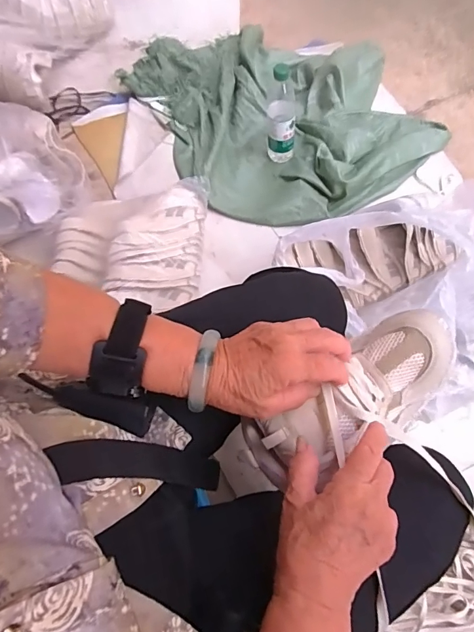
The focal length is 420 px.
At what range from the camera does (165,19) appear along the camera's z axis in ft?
4.445

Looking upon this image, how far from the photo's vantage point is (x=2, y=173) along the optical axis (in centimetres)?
80.5

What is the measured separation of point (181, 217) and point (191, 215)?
0.78 inches

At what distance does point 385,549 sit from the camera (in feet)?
0.937

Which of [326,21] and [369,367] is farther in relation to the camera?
[326,21]

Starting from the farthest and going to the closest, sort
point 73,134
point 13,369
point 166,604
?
1. point 73,134
2. point 13,369
3. point 166,604

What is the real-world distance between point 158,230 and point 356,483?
2.125ft

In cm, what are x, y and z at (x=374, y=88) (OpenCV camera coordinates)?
(36.8, -59.3, 111.1)

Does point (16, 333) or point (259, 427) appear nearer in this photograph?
point (16, 333)

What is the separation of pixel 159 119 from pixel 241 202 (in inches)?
13.85

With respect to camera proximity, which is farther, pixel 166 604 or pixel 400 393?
pixel 400 393

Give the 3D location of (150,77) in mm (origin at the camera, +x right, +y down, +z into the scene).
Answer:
(-208, -596, 1124)

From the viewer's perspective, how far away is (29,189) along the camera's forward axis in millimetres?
841

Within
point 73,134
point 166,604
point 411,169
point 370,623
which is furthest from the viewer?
point 73,134

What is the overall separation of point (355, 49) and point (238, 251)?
2.042ft

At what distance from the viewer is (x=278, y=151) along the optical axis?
3.339 ft

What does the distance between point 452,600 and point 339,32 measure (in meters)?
1.334

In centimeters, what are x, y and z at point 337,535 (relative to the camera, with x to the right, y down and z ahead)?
(6.8, 14.6, 26.9)

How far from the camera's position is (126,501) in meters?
0.290

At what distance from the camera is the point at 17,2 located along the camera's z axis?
3.628 feet

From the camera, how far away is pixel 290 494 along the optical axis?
302 millimetres

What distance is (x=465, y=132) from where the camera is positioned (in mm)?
1067

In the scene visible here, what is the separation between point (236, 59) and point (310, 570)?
1.174 meters
